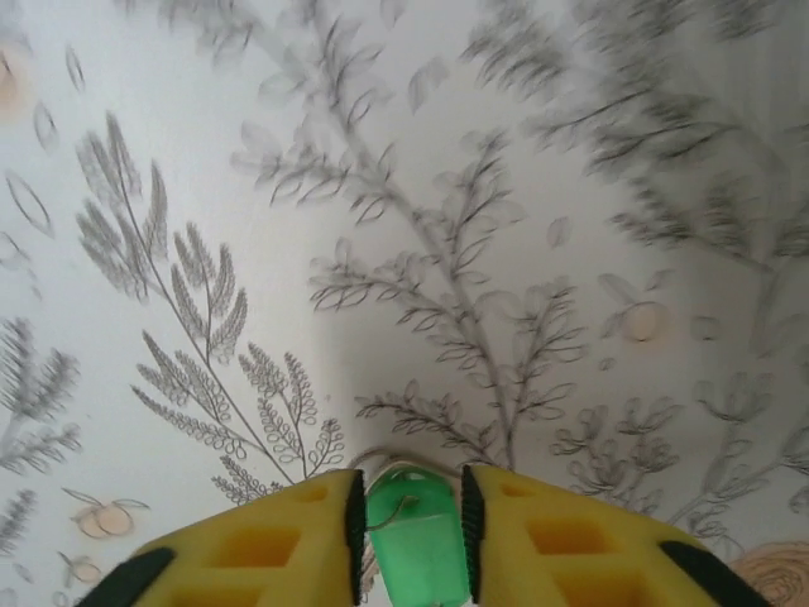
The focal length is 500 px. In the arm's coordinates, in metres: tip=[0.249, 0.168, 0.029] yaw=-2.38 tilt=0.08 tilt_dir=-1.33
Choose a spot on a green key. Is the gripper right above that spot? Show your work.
Green key: at (415, 538)
Going straight down, the gripper lands at: (409, 428)
Offset right in the image ≈ 0.001 m
Offset up in the image ≈ -0.028 m
Image right, in the arm's axes = (cos(yaw), sin(yaw)) = (cos(-2.38), sin(-2.38)) = (-0.724, -0.690)
Image up, in the arm's axes = (-sin(yaw), cos(yaw)) = (0.690, -0.724)
Move = offset right * image right + offset up * image up = 0.001 * (-0.724, -0.690) + (-0.028) * (0.690, -0.724) = (-0.020, 0.020) m
New position = tip + move = (0.249, 0.168) + (-0.020, 0.020) = (0.229, 0.188) m
Length of the move = sqrt((-0.020)^2 + 0.020^2) = 0.028 m
Lined up (within 0.02 m)? 0.028 >= 0.02, so no
